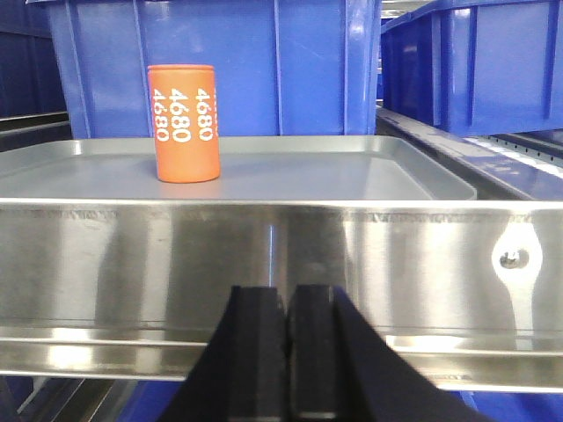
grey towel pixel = Can't see any grey towel
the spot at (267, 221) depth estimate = 20.3 cm
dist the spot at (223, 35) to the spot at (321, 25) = 9.8 cm
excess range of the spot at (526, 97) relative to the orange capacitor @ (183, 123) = 25.6 cm
